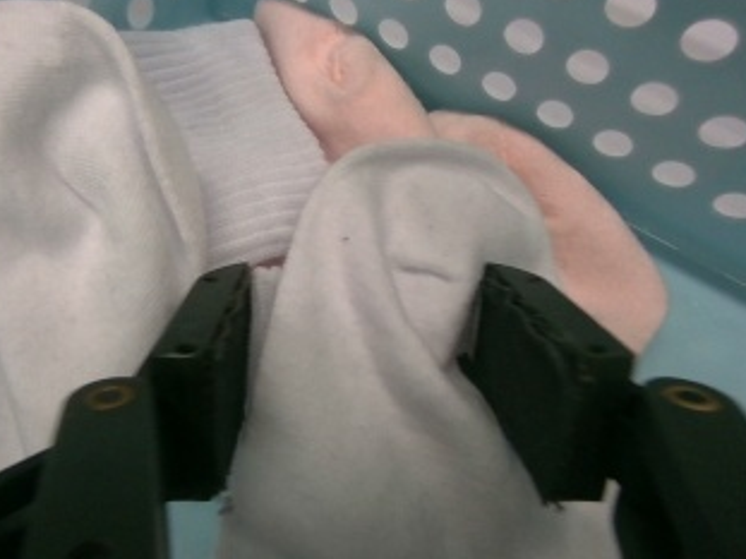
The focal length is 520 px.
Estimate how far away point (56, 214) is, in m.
0.097
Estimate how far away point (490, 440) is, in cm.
8.4
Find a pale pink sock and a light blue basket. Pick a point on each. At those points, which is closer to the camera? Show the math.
Pale pink sock: pixel (351, 94), depth: about 12.3 cm
Light blue basket: pixel (665, 77), depth: about 10.3 cm
Depths: 10.3 < 12.3
Answer: light blue basket
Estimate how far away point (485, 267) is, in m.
0.097
